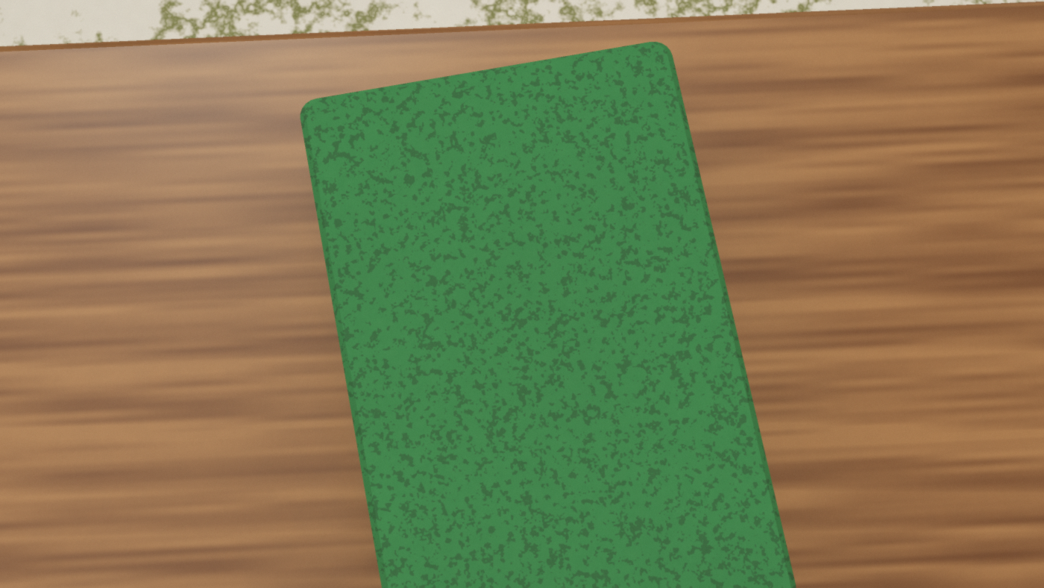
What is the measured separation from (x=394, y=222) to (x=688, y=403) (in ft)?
0.182

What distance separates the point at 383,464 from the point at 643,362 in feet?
0.145

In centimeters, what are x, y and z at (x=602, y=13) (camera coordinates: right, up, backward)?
(5.1, 17.7, -130.9)

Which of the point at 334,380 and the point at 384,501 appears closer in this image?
the point at 384,501

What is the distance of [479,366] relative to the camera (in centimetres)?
32.7

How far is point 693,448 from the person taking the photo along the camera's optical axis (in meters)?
0.324

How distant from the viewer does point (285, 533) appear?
34.3cm

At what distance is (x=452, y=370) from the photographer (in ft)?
1.073

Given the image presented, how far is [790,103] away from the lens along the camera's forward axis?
368 mm

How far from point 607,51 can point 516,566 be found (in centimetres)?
8.7

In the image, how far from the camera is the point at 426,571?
0.317 metres

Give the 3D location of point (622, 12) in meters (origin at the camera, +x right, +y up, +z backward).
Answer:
(0.063, 0.178, -1.309)

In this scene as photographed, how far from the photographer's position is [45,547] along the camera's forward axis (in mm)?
341

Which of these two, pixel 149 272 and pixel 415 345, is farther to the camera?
pixel 149 272

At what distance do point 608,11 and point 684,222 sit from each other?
989 mm

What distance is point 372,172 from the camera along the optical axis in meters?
0.337

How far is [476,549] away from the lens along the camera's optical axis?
319mm

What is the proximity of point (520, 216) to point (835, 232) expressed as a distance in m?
0.061

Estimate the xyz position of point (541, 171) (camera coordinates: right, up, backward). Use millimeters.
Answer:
(3, 20, -337)

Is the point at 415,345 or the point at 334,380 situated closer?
the point at 415,345
